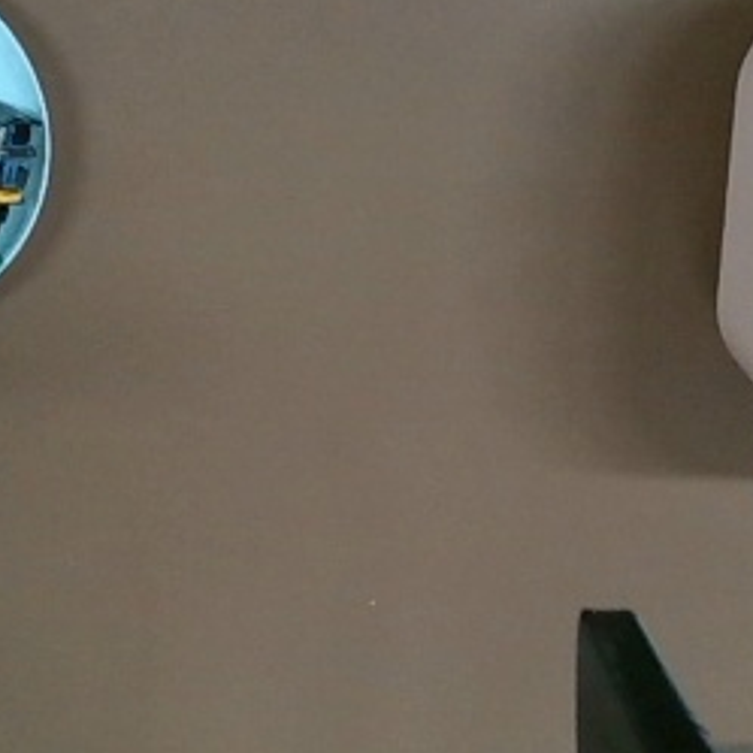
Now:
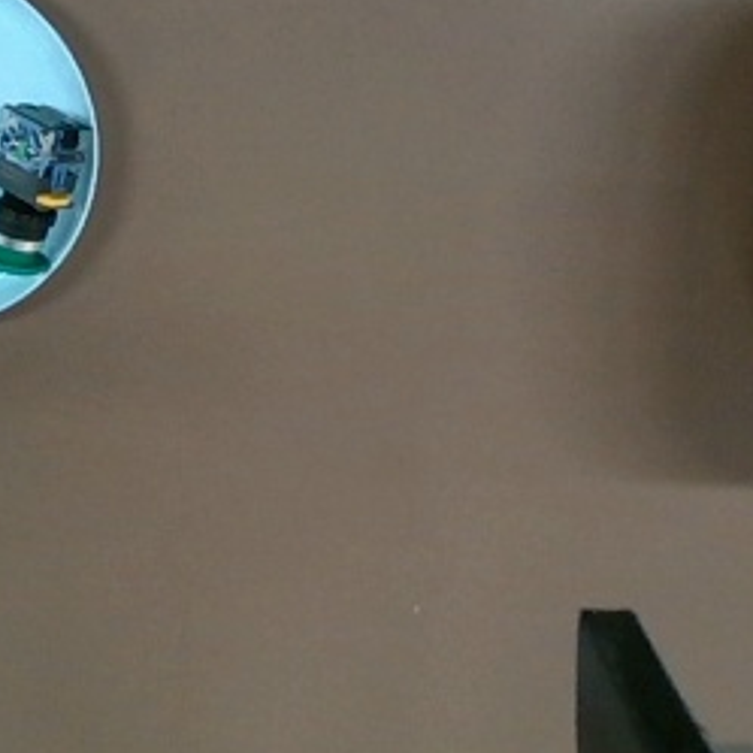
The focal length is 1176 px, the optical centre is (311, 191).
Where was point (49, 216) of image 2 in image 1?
[1, 212]
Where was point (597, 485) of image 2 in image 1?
[551, 478]
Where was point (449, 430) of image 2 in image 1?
[404, 425]
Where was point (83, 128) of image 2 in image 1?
[34, 123]
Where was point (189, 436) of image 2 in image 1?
[143, 433]
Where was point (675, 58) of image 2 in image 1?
[627, 53]
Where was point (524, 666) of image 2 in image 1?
[480, 659]
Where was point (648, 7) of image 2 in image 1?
[600, 2]
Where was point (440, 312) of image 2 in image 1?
[394, 307]
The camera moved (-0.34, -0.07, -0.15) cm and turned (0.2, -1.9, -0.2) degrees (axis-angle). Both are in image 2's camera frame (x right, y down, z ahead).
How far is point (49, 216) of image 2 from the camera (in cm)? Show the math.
Match in image 1: (1, 212)
Lens distortion: small
Corrected for the turn = (1, 212) rotated by (-0.2, 1.9, 0.2) degrees = (42, 215)
Shift in x = 42 - 49 = -7 px, too small to triangulate
Estimated depth ≈ 57.1 cm
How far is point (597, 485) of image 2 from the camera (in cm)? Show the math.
Match in image 1: (551, 478)
Lens distortion: small
Corrected for the turn = (551, 478) rotated by (-0.2, 1.9, 0.2) degrees = (591, 485)
Shift in x = 591 - 597 = -6 px, too small to triangulate
Estimated depth ≈ 61.3 cm
